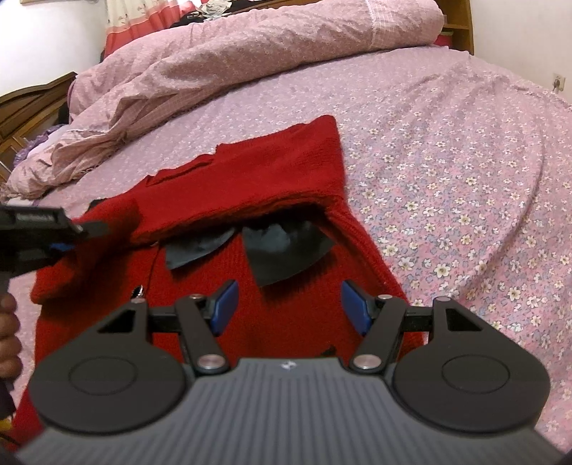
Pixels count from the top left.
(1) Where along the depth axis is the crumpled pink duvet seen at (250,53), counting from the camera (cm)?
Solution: 56.8
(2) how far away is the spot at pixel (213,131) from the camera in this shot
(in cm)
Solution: 47.3
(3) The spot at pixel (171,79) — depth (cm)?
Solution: 58.4
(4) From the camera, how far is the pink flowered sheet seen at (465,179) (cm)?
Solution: 21.0
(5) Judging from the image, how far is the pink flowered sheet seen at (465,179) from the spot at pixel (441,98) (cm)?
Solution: 19.3
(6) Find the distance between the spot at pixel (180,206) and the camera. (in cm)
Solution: 28.0
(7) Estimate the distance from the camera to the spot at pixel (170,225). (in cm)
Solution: 25.0
